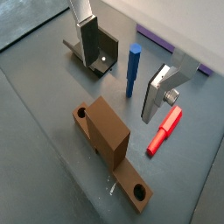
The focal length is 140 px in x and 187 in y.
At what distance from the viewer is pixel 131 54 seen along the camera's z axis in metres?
0.243

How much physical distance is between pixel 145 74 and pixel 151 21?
0.294 metres

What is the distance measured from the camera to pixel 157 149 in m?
0.269

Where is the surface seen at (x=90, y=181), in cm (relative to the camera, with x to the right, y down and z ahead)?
(-3.4, 9.4, 24.5)

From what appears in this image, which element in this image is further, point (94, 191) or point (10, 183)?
point (94, 191)

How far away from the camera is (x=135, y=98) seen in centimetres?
32.1

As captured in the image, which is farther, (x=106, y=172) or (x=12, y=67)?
(x=12, y=67)

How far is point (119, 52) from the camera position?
389 mm

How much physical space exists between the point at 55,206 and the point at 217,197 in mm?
244

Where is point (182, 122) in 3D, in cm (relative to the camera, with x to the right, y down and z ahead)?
(15.8, 1.7, 29.4)

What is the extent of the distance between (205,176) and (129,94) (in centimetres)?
18.7

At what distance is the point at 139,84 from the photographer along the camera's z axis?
0.339m

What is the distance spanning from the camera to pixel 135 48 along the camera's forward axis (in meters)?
0.242

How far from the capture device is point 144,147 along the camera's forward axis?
0.890ft

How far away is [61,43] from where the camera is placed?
1.338ft

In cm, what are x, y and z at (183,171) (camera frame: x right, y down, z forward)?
(13.7, 8.3, 25.1)

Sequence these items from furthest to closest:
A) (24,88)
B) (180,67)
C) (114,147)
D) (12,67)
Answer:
(12,67) > (24,88) > (114,147) > (180,67)

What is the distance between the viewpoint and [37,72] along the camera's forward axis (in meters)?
0.358

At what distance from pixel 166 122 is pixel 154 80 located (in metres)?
0.189

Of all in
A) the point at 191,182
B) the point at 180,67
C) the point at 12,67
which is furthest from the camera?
the point at 12,67

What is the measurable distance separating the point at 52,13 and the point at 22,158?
397 mm

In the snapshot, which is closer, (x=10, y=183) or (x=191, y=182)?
(x=10, y=183)

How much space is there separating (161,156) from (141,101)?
4.00 inches
